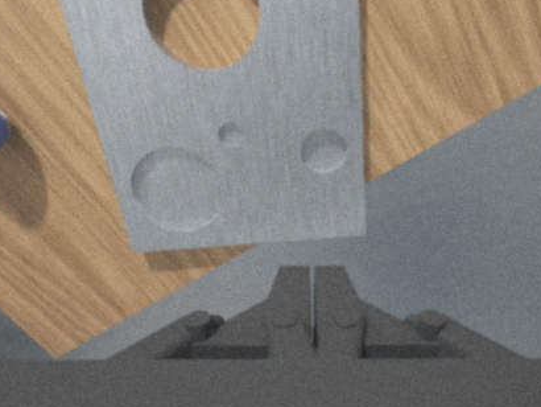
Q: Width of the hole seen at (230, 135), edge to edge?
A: 1.0 centimeters
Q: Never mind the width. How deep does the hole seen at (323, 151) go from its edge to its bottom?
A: 0.6 centimeters
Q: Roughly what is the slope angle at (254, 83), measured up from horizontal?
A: 0°
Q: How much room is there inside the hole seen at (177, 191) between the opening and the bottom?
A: 0.4 centimeters
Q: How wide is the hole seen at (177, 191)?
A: 4.0 centimeters
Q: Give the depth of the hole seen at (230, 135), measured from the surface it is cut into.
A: 0.3 centimeters
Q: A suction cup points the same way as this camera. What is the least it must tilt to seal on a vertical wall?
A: 67°
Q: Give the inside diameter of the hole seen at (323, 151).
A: 1.9 centimeters
